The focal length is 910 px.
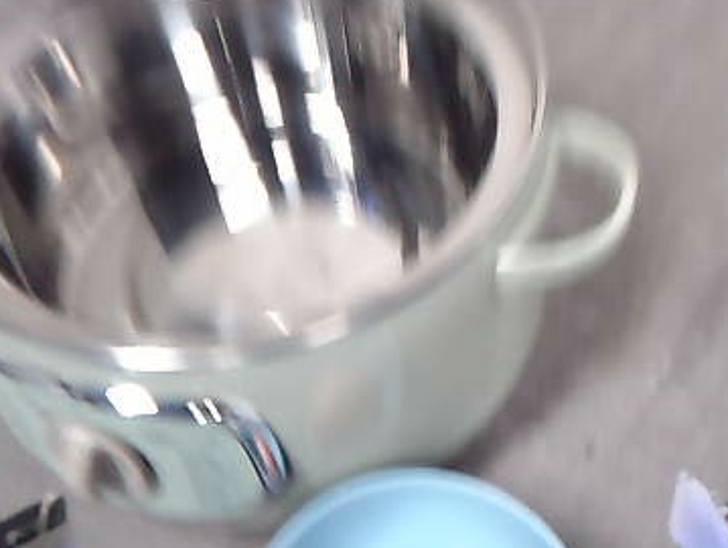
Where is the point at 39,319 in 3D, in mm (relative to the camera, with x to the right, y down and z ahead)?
(-105, 15, 299)

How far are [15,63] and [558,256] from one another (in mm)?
237

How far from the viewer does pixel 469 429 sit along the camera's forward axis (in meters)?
0.367

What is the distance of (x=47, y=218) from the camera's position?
1.308 ft

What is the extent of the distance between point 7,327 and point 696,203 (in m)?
0.346

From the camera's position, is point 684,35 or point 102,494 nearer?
point 102,494

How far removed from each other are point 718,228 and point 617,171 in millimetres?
165

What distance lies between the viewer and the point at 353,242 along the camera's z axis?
0.458 metres

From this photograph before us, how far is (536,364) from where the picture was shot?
0.427m

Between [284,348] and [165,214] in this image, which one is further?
[165,214]

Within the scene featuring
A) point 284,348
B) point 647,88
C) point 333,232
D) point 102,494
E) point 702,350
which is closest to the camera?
point 284,348

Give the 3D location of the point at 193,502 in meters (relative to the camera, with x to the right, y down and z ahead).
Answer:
(-0.062, 0.084, 0.331)

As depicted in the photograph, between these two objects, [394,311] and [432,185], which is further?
[432,185]

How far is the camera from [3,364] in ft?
1.024

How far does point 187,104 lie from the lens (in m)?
0.436

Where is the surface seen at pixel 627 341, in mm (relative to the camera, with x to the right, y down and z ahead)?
(125, 32, 429)

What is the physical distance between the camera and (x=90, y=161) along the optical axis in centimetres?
41.8

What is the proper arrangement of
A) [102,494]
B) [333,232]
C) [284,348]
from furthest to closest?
1. [333,232]
2. [102,494]
3. [284,348]

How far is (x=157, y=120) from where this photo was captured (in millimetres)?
432

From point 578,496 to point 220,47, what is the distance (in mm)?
255

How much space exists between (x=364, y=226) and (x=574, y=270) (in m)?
0.169

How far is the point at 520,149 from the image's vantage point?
315 millimetres

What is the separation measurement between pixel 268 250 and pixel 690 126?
0.812 feet
